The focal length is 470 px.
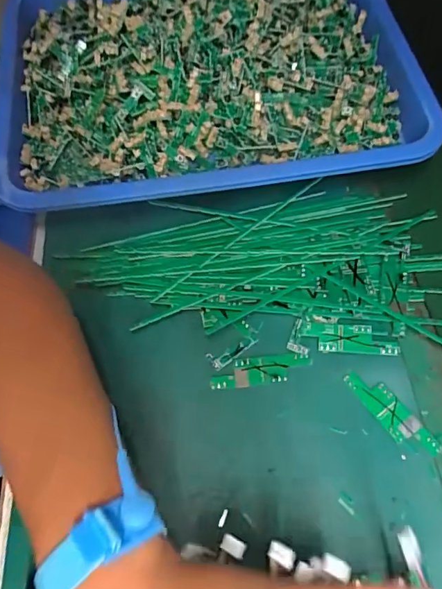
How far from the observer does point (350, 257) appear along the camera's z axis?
0.418 metres

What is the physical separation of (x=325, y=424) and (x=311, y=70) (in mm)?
342

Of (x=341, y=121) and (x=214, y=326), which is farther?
(x=341, y=121)

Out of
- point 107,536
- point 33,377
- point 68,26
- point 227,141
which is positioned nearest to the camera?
point 107,536

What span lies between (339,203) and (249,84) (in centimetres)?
14.5

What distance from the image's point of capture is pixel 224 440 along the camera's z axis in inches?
13.71

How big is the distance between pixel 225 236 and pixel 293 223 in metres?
0.067

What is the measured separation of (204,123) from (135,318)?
19.7cm

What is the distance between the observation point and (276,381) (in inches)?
14.77

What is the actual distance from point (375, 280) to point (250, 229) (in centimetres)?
12.2

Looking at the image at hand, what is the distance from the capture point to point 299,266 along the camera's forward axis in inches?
16.41

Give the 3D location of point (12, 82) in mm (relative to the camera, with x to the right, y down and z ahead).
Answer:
(-223, -226, 498)

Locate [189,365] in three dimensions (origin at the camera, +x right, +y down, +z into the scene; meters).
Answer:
(-0.025, 0.058, 0.381)

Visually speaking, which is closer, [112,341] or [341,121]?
[112,341]

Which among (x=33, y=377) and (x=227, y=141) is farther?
(x=227, y=141)

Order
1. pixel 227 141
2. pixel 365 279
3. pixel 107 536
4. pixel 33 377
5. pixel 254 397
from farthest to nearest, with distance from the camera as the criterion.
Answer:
pixel 227 141 > pixel 365 279 > pixel 254 397 > pixel 33 377 > pixel 107 536

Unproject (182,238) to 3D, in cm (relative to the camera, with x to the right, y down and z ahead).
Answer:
(-3.5, -5.2, 43.5)

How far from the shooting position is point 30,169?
448mm

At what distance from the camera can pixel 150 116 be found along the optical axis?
44.7 cm

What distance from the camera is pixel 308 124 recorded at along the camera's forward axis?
17.56 inches

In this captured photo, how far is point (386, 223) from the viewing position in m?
0.449

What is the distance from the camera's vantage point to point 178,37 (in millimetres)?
458

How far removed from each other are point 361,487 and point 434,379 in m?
0.107
